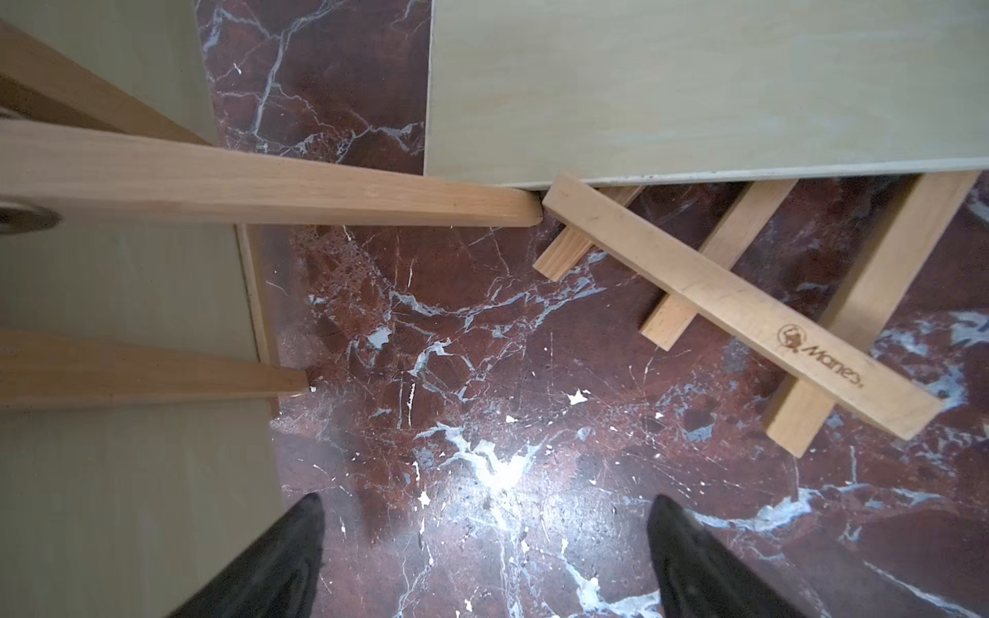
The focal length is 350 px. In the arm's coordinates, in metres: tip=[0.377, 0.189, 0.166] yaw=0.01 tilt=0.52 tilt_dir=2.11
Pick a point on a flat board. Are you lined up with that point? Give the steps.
Flat board: at (696, 91)
Where the gripper would land: (547, 383)
Offset right in the picture ≈ 0.082 m
Offset up in the picture ≈ 0.159 m
Picture right, in the arm's axes = (cos(yaw), sin(yaw)) = (cos(0.01), sin(0.01)) = (1.000, 0.010)
Picture up, in the arm's axes = (-sin(yaw), cos(yaw)) = (-0.010, 1.000)
Move = offset right × picture right + offset up × picture up = 0.082 × (1.000, 0.010) + 0.159 × (-0.010, 1.000) = (0.080, 0.160) m
Goal = tip + move = (0.377, 0.189) + (0.080, 0.160) = (0.457, 0.349) m
Length of the move = √(0.080² + 0.160²) = 0.179 m
Lined up (within 0.02 m)? 0.179 ≥ 0.02, so no
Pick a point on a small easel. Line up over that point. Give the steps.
Small easel: at (737, 310)
Where the gripper would land: (547, 383)
Offset right in the picture ≈ 0.097 m
Offset up in the picture ≈ 0.050 m
Picture right, in the arm's axes = (cos(yaw), sin(yaw)) = (cos(0.01), sin(0.01)) = (1.000, 0.010)
Picture up, in the arm's axes = (-sin(yaw), cos(yaw)) = (-0.010, 1.000)
Move = offset right × picture right + offset up × picture up = 0.097 × (1.000, 0.010) + 0.050 × (-0.010, 1.000) = (0.097, 0.051) m
Goal = tip + move = (0.377, 0.189) + (0.097, 0.051) = (0.474, 0.240) m
Length of the move = √(0.097² + 0.051²) = 0.110 m
Lined up already (within 0.02 m)? 0.110 ≥ 0.02, so no
